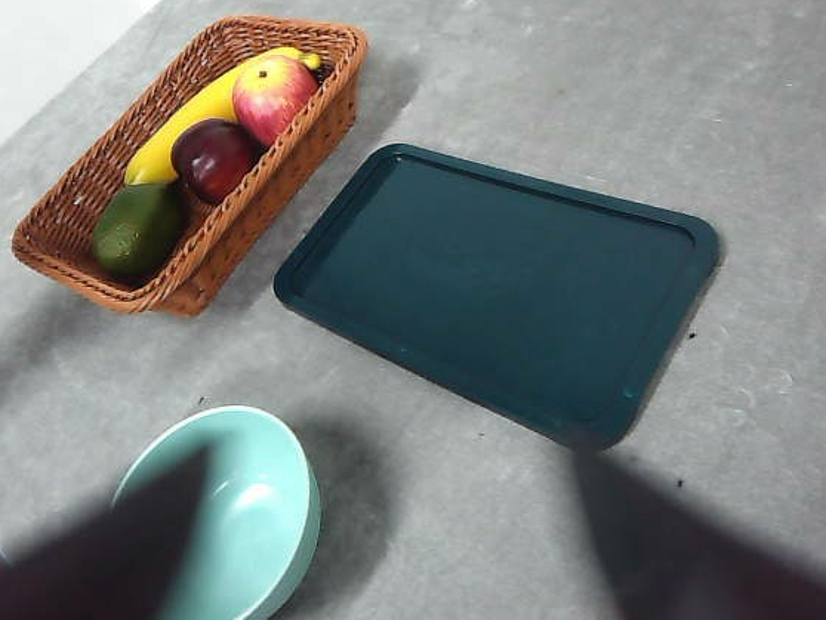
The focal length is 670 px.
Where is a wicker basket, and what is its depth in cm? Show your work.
Position in the image: (54, 236)
Edges: (85, 295), (323, 23)
Span in pixels = √((323 − 85)² + (295 − 23)²) = 361 px
True span ≈ 28.8 cm
Depth = focal length × true span / span in pixels = 670 × 28.8 / 361 = 53.5 cm
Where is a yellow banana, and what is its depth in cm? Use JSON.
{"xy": [148, 166], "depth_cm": 54.0}
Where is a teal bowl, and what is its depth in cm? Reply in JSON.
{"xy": [253, 539], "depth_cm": 38.0}
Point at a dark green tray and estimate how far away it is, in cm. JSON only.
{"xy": [533, 295], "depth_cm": 41.1}
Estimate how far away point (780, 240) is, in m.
0.382
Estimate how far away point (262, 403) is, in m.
0.436
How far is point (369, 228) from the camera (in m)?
0.488
